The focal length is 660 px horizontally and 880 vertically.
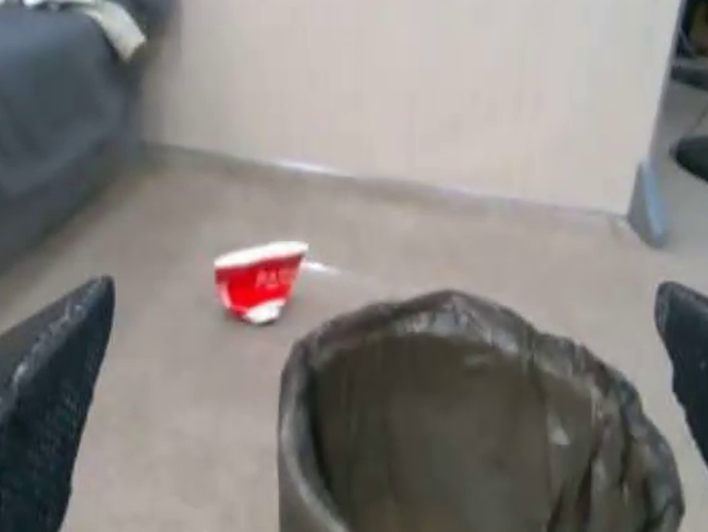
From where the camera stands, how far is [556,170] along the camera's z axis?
1.566 metres

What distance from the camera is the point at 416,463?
21.26 inches

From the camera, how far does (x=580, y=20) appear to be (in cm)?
147.3

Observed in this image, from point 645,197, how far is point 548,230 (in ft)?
0.783

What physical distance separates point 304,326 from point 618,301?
0.600 meters

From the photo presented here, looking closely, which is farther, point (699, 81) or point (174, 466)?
point (699, 81)

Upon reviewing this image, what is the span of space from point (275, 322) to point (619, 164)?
0.930m

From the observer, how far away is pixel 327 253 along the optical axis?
1247 millimetres

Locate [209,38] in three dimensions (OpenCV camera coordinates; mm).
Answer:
(-327, -386, 1497)

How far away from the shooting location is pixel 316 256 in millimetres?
1230

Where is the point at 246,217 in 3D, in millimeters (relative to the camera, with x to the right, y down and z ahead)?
(-216, -73, 1337)

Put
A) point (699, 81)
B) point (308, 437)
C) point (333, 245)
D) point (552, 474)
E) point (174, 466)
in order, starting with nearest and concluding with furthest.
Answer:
1. point (308, 437)
2. point (552, 474)
3. point (174, 466)
4. point (333, 245)
5. point (699, 81)

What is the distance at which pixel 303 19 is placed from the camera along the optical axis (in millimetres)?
1481

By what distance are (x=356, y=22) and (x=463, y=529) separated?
1100mm

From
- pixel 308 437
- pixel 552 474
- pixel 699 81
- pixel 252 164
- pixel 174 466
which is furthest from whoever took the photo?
pixel 699 81

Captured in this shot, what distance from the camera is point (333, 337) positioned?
0.485 metres

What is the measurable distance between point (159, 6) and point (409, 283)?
28.37 inches

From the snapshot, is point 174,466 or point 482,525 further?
point 174,466

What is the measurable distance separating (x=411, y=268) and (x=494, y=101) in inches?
17.70

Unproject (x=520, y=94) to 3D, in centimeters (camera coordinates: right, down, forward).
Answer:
(37.1, -28.5, 151.8)

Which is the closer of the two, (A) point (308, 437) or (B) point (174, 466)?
(A) point (308, 437)

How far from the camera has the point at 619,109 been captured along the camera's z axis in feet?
5.001

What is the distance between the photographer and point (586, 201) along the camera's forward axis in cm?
158.5
